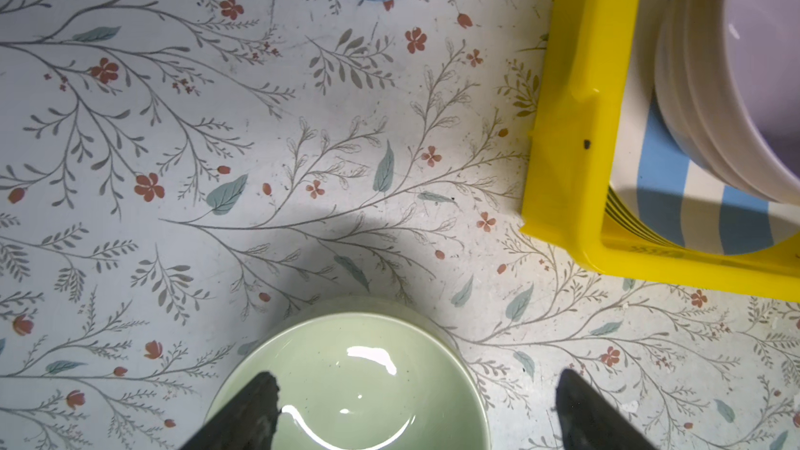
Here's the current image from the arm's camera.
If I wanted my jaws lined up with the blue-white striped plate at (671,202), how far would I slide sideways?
17.2 cm to the right

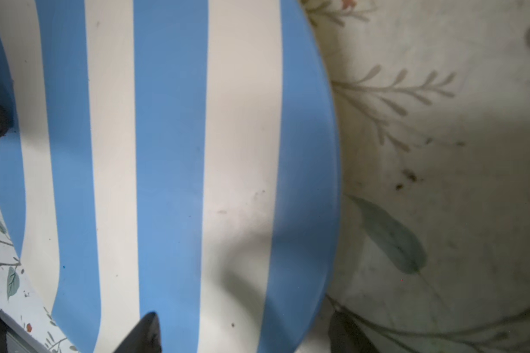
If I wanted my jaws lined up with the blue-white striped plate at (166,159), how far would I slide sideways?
3.1 cm to the left

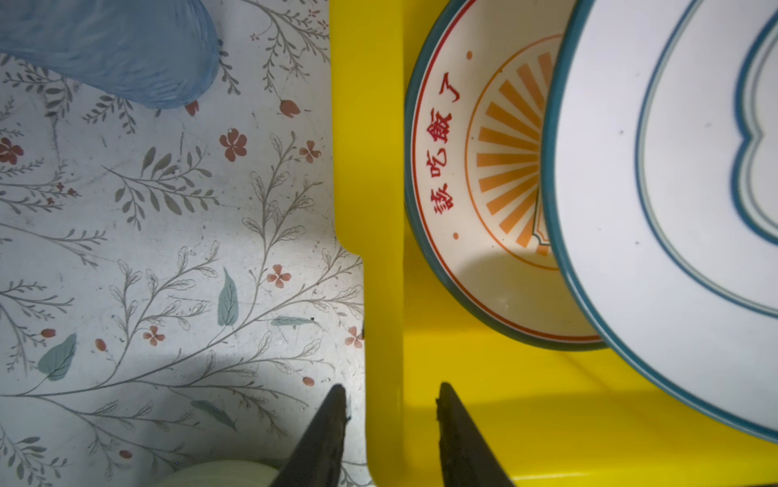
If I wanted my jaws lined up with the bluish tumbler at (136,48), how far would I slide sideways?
10.3 cm to the left

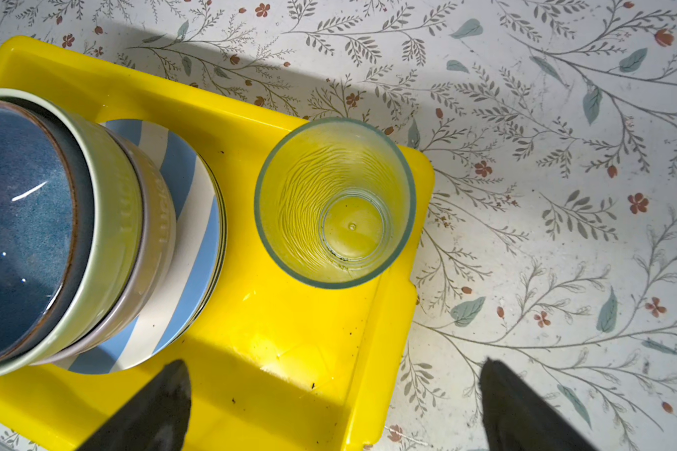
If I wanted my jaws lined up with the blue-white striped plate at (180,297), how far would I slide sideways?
12.4 cm to the left

